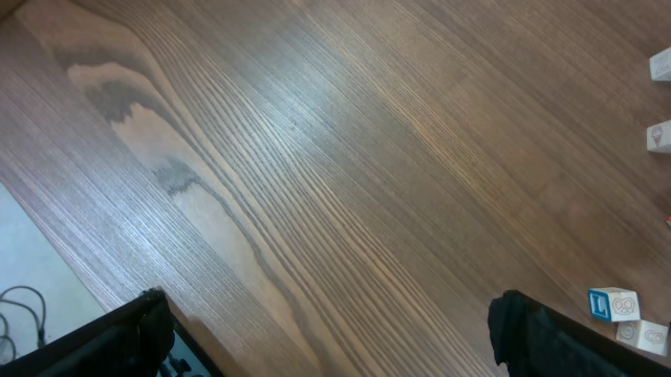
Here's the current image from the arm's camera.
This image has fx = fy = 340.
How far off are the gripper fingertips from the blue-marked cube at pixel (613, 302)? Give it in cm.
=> 41 centimeters
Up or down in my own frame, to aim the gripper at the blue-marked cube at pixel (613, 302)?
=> down
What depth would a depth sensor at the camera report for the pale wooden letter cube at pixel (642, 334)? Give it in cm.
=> 36 centimeters
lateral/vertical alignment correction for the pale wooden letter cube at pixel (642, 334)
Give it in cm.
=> 32 centimeters right, then 22 centimeters down
